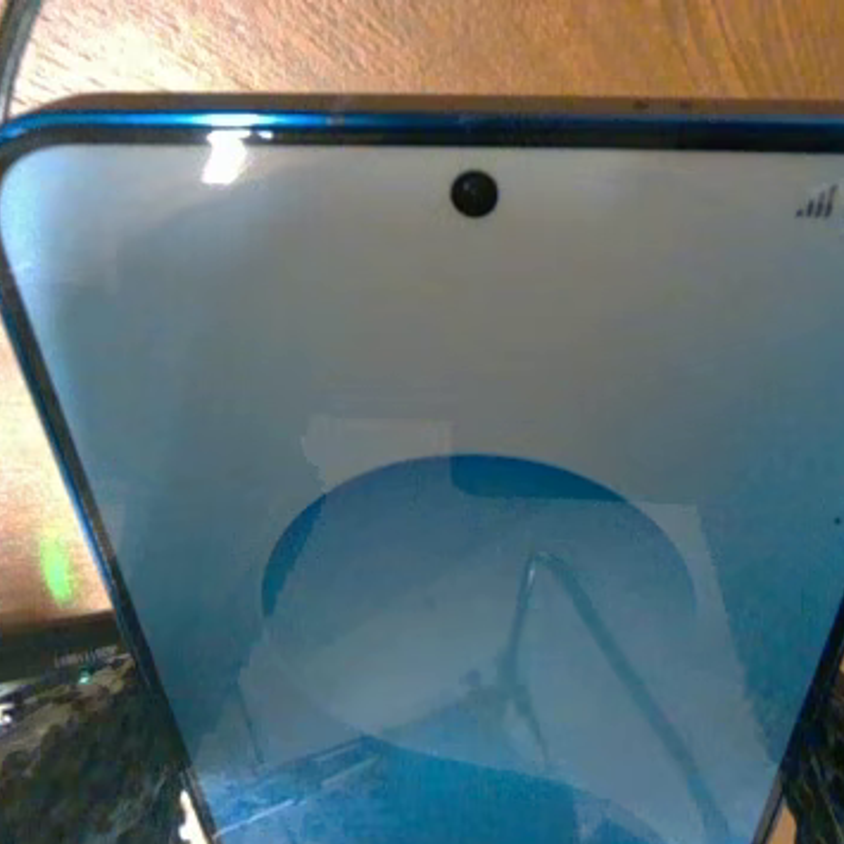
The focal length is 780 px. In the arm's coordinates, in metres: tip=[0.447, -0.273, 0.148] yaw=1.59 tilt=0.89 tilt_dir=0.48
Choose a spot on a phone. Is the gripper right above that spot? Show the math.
Phone: at (488, 364)
Spot straight below the gripper: (490, 702)
Gap right in the image: about 0.012 m
Gap up in the image: about 0.044 m
Image right, in the arm's axes = (cos(yaw), sin(yaw)) = (cos(1.59), sin(1.59)) = (-0.019, 1.000)
Image up, in the arm's axes = (-sin(yaw), cos(yaw)) = (-1.000, -0.019)
Move = gap right * image right + gap up * image up = 0.012 * (-0.019, 1.000) + 0.044 * (-1.000, -0.019) = (-0.044, 0.011) m
Goal = tip + move = (0.447, -0.273) + (-0.044, 0.011) = (0.403, -0.262) m
Distance to move = sqrt((-0.044)^2 + 0.011^2) = 0.045 m
Lined up (within 0.02 m)? 0.045 >= 0.02, so no
